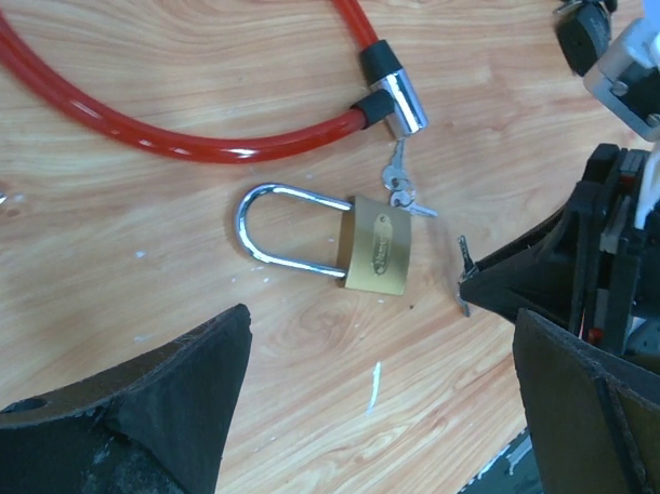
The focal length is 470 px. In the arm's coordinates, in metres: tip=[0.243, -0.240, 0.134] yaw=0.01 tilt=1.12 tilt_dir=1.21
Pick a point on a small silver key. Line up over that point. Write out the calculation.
Small silver key: at (400, 200)
Where the gripper would land: (237, 315)
Error right in the image ≈ 0.108 m
Error up in the image ≈ 0.079 m
Image right, in the arm's axes = (cos(yaw), sin(yaw)) = (cos(0.01), sin(0.01)) = (1.000, 0.010)
Image up, in the arm's axes = (-sin(yaw), cos(yaw)) = (-0.010, 1.000)
Move = error right × image right + error up × image up = 0.108 × (1.000, 0.010) + 0.079 × (-0.010, 1.000) = (0.107, 0.080) m
Target = tip + move = (0.243, -0.240) + (0.107, 0.080) = (0.350, -0.160) m
Distance to move = √(0.107² + 0.080²) = 0.134 m
Lined up before the move (within 0.02 m)? 0.134 ≥ 0.02, so no
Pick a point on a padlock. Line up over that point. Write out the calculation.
Padlock: at (374, 242)
Where the gripper would land: (237, 315)
Error right in the image ≈ 0.077 m
Error up in the image ≈ 0.045 m
Image right, in the arm's axes = (cos(yaw), sin(yaw)) = (cos(0.01), sin(0.01)) = (1.000, 0.010)
Image up, in the arm's axes = (-sin(yaw), cos(yaw)) = (-0.010, 1.000)
Move = error right × image right + error up × image up = 0.077 × (1.000, 0.010) + 0.045 × (-0.010, 1.000) = (0.077, 0.046) m
Target = tip + move = (0.243, -0.240) + (0.077, 0.046) = (0.320, -0.194) m
Distance to move = √(0.077² + 0.046²) = 0.090 m
Lined up before the move (within 0.02 m)? 0.090 ≥ 0.02, so no
